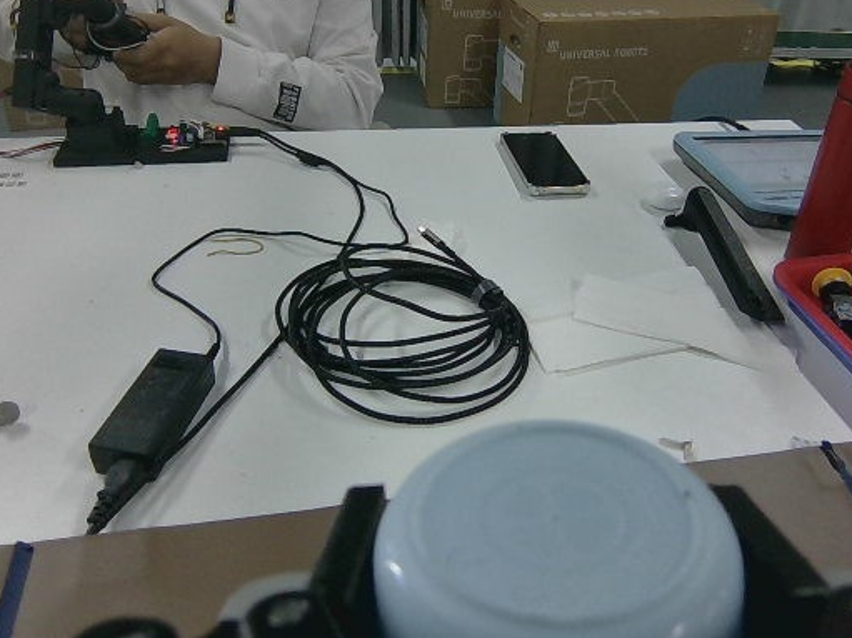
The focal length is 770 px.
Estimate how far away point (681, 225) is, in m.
0.878
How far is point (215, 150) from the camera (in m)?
0.942
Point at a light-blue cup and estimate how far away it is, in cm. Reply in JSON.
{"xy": [541, 530], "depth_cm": 11.6}
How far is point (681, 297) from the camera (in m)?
0.764
